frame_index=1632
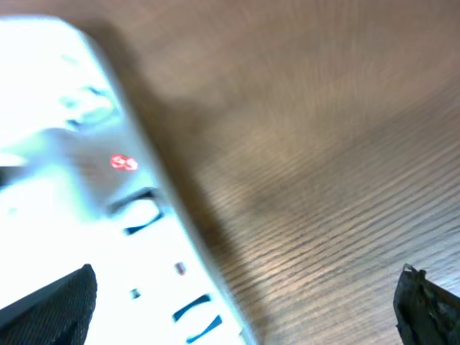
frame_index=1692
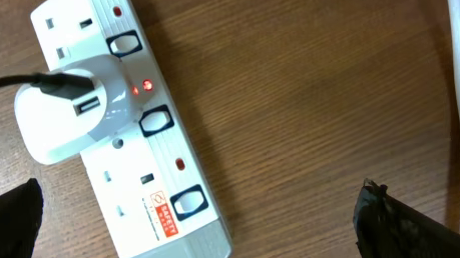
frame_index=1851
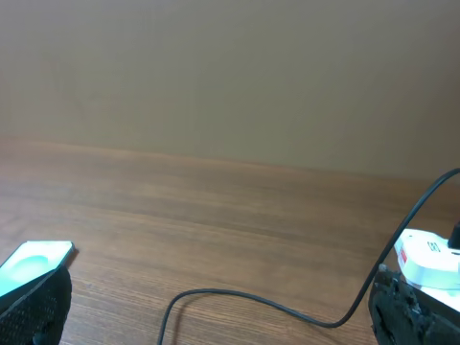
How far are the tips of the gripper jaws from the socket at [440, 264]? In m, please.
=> roughly 0.297 m
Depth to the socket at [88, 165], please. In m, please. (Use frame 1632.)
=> The camera is 0.123 m from the socket at [88, 165].
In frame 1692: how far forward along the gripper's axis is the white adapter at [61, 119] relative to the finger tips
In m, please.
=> It's 0.078 m.
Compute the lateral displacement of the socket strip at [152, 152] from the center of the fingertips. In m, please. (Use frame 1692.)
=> 0.029 m to the left or so.
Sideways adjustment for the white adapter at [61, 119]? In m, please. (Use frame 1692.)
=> Something like 0.075 m to the left.
